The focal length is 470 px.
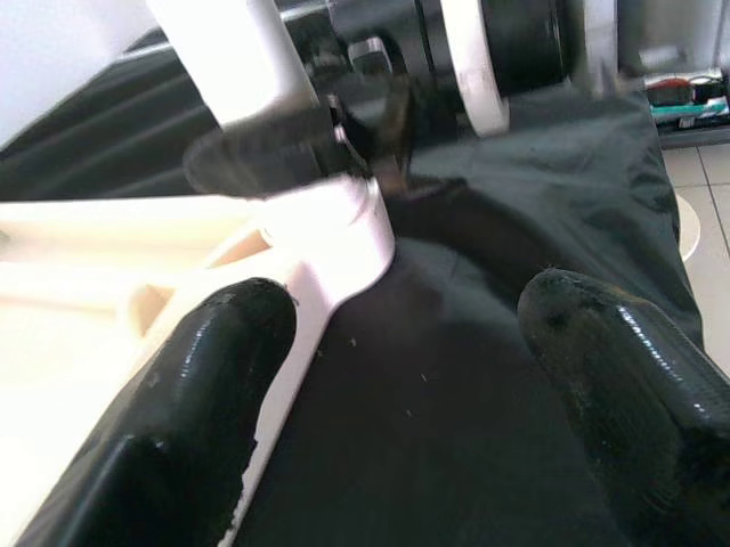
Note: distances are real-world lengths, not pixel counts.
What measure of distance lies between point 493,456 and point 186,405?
0.411 feet

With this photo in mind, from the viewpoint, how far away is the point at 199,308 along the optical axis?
81mm

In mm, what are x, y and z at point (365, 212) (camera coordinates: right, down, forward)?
(-2, -25, 197)

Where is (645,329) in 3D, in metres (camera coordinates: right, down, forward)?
(0.041, 0.009, 0.068)

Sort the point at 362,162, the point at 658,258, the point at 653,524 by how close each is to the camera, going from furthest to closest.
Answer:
the point at 658,258
the point at 362,162
the point at 653,524

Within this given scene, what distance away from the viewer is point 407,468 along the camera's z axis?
0.165 meters

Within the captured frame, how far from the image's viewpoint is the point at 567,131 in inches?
10.08

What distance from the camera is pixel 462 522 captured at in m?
0.147

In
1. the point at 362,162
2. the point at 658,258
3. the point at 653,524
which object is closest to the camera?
the point at 653,524

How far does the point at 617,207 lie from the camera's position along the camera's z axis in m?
0.212

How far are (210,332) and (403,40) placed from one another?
0.333 ft

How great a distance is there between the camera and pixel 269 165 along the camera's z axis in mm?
137

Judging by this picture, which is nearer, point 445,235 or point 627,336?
point 627,336

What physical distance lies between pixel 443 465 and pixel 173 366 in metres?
0.123

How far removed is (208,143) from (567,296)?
0.383 ft

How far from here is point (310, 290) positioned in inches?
8.14

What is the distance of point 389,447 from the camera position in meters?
0.173

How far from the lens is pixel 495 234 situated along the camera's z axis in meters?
0.218

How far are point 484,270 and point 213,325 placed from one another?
15.7 centimetres

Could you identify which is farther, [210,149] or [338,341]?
[338,341]

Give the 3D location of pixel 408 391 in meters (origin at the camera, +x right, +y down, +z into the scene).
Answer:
(0.015, 0.048, 0.185)

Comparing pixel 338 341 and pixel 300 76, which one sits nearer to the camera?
pixel 300 76

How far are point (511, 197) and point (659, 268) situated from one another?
2.84 inches
